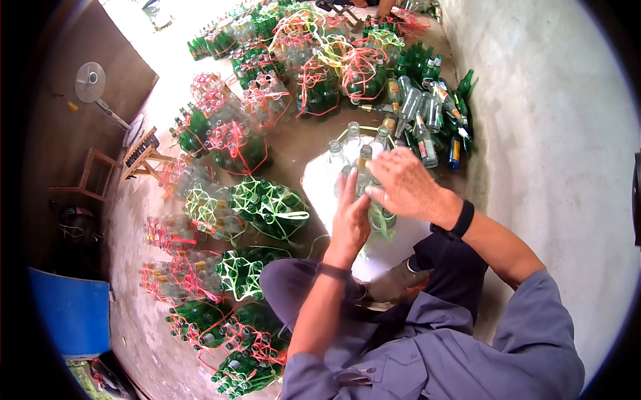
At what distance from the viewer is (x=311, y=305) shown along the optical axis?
0.348m

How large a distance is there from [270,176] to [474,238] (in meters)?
0.893

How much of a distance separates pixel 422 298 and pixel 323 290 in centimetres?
22.6

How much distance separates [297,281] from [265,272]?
0.070 m

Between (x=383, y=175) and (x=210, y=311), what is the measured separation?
35.51 inches

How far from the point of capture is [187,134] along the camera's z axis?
34.57 inches

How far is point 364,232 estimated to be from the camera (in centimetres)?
38.4

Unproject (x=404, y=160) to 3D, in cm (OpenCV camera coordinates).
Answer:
(11.5, -6.6, 32.2)

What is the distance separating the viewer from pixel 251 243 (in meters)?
0.850

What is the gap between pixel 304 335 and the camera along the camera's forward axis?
320mm

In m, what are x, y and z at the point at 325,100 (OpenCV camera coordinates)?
(-0.041, -0.475, 0.899)

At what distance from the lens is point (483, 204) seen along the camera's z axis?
0.682 metres

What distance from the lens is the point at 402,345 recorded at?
32.3cm

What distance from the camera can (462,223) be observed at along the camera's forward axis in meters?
0.260

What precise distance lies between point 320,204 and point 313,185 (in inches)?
2.82

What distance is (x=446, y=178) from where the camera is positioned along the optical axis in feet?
2.920

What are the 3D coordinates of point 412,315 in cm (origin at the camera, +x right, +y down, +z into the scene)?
(18.2, 26.9, 39.9)

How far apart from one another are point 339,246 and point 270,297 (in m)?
0.187
